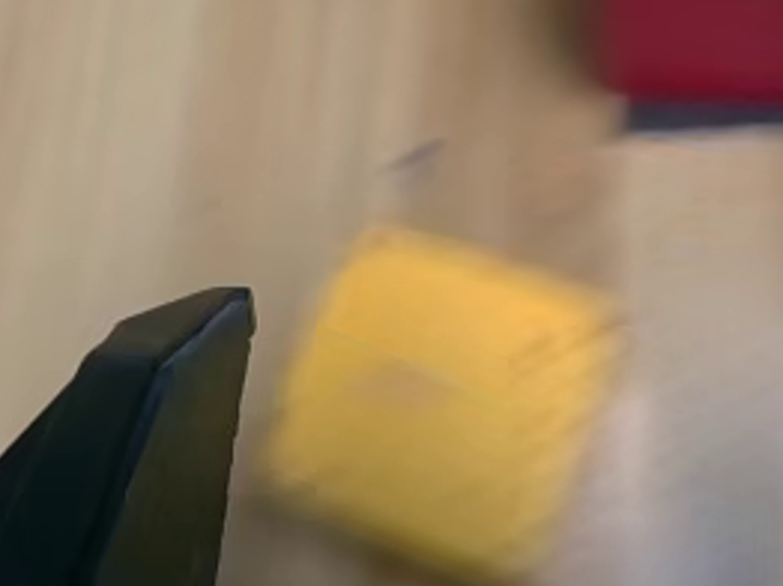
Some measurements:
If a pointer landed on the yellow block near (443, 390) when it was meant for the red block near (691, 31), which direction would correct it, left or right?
right
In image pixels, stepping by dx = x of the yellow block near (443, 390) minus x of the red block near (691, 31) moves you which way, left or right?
left
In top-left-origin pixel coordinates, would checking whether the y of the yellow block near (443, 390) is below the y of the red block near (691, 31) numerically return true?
no
